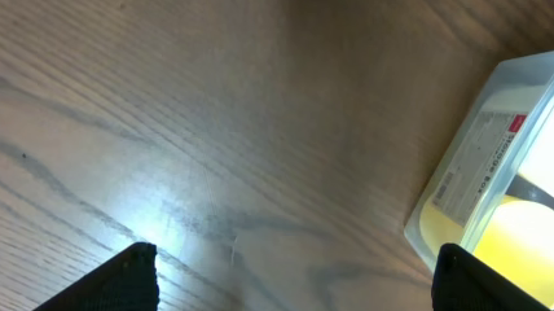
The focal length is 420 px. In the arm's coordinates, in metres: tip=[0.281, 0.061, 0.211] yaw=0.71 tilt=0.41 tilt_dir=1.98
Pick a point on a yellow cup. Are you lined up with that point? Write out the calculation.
Yellow cup: at (526, 248)
Spot straight below the gripper: (250, 142)
Error right in the image ≈ 0.164 m
Error up in the image ≈ -0.056 m
Image right, in the arm's axes = (cos(yaw), sin(yaw)) = (cos(0.71), sin(0.71)) = (0.758, 0.652)
Image up, in the arm's axes = (-sin(yaw), cos(yaw)) = (-0.652, 0.758)
Move = error right · image right + error up · image up = 0.164 · (0.758, 0.652) + (-0.056) · (-0.652, 0.758) = (0.161, 0.064) m
Goal = tip + move = (0.281, 0.061) + (0.161, 0.064) = (0.442, 0.125) m
Distance to move = √(0.161² + 0.064²) = 0.173 m
Lined up (within 0.02 m)? 0.173 ≥ 0.02, so no
